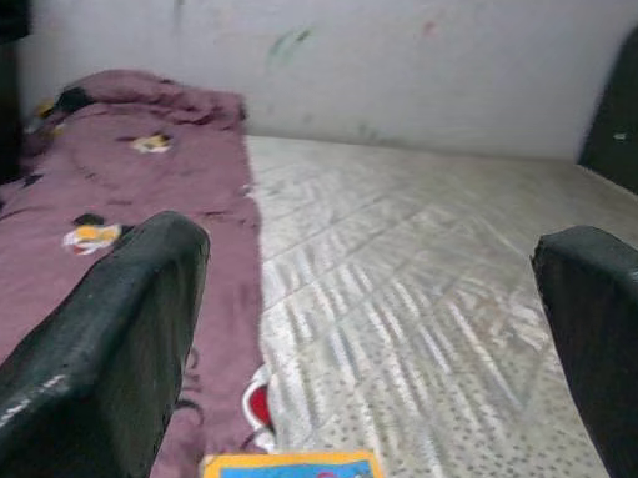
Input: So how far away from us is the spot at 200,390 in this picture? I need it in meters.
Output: 0.564 meters
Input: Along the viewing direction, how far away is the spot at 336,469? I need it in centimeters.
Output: 52.1 centimeters
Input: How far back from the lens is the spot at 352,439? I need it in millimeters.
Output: 571 millimeters
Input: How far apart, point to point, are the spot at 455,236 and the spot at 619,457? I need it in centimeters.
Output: 104.5 centimeters
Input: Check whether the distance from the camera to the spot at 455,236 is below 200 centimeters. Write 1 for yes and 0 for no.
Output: 1
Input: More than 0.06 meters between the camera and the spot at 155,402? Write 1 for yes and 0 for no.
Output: 1
